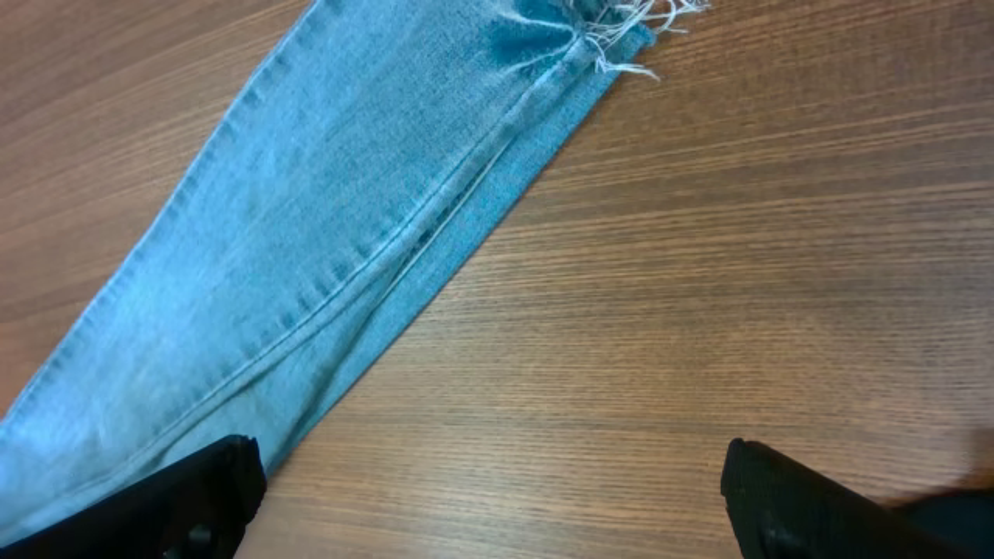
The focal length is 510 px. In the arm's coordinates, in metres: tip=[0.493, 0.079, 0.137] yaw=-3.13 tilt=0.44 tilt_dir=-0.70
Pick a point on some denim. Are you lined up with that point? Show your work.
Denim: at (409, 107)
Where the gripper would land: (599, 311)
Offset right in the image ≈ -0.094 m
Offset up in the image ≈ 0.094 m
Image right, in the arm's axes = (cos(yaw), sin(yaw)) = (cos(-3.13), sin(-3.13)) = (-1.000, -0.012)
Image up, in the arm's axes = (-sin(yaw), cos(yaw)) = (0.012, -1.000)
Move = offset right × image right + offset up × image up = -0.094 × (-1.000, -0.012) + 0.094 × (0.012, -1.000) = (0.095, -0.093) m
Target = tip + move = (0.493, 0.079) + (0.095, -0.093) = (0.588, -0.014) m
Length of the move = √(0.095² + (-0.093)²) = 0.133 m
Lined up (within 0.02 m)? 0.133 ≥ 0.02, so no
